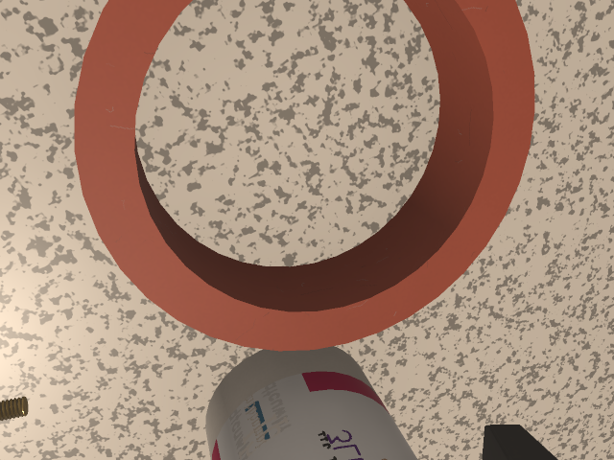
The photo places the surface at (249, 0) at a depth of 123 mm.
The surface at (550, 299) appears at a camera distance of 181 mm.
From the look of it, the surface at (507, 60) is 119 mm from the camera.
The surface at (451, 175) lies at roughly 139 mm from the camera.
